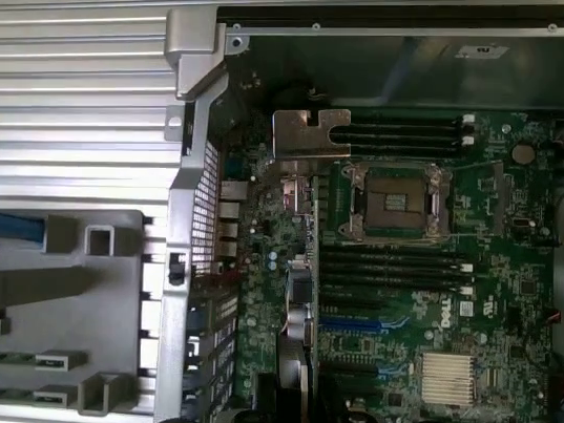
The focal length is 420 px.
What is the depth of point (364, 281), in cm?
38.0
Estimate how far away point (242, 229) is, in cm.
39.1
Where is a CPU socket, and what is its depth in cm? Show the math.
Pixel: (398, 203)
Opposite edges: (349, 202), (445, 204)
Span in pixels = sqrt((445 - 349)^2 + (204 - 202)^2) = 96 px
Physical span: about 8.6 cm
Depth = focal length * physical span / span in pixels = 420 * 8.6 / 96 = 37.6 cm
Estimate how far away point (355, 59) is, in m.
0.298
